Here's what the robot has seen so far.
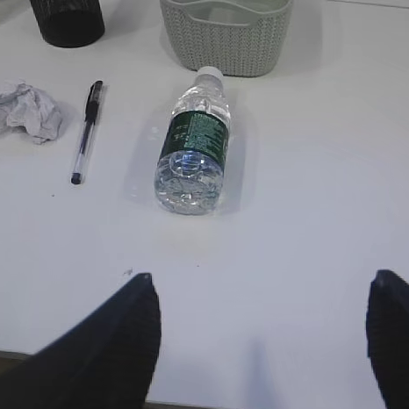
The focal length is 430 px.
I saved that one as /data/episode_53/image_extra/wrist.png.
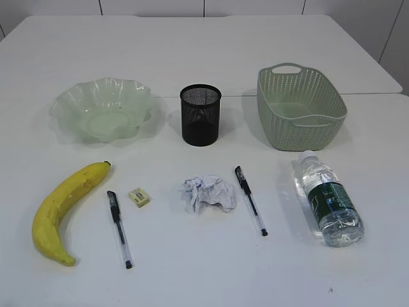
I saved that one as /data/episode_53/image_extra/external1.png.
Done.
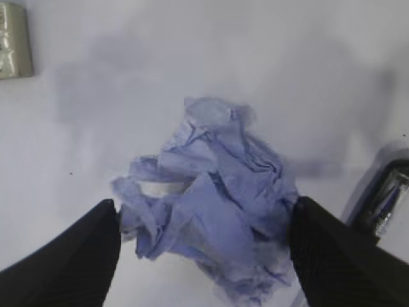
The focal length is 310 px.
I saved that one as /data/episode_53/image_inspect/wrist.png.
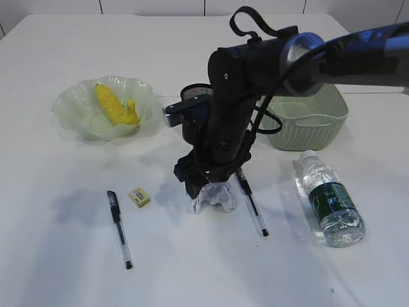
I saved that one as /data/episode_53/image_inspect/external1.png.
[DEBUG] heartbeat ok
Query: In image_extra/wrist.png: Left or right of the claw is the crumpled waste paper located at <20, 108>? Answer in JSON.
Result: {"answer": "left"}
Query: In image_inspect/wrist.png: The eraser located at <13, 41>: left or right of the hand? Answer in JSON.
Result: {"answer": "left"}
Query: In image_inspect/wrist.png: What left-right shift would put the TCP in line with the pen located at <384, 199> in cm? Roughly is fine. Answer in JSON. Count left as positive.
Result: {"left_cm": -8}
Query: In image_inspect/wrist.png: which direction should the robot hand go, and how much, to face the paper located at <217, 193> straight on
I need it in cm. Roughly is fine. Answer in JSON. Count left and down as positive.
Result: {"left_cm": -1, "down_cm": -1}
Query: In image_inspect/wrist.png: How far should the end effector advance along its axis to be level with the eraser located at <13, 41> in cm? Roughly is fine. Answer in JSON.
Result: {"answer_cm": 4}
